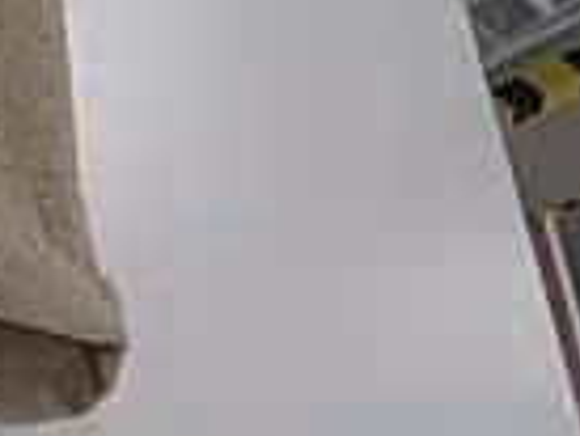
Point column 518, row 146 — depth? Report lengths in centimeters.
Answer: 262.9 cm
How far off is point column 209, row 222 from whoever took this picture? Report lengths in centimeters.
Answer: 36.1 cm
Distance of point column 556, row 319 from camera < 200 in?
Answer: Yes
